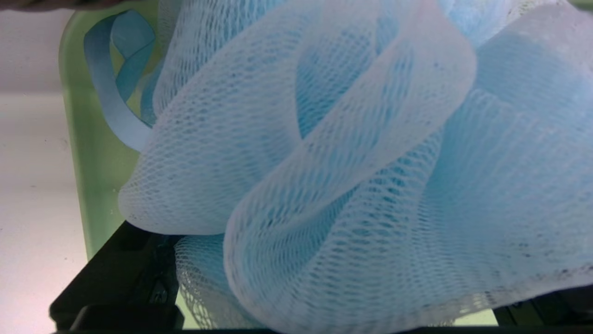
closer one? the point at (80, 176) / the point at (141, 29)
The point at (141, 29), by the look of it.

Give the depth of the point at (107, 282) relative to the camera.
Maybe 6.6cm.

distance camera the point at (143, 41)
Somewhere near 12.5cm.

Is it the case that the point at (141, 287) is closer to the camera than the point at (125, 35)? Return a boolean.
true

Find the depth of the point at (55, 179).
Roughly 15.5cm.

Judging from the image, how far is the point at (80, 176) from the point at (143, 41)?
Looks like 8.2cm.

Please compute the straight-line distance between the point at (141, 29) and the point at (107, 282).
Straight line: 10.3cm.

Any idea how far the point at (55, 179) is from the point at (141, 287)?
The distance is about 12.8cm.

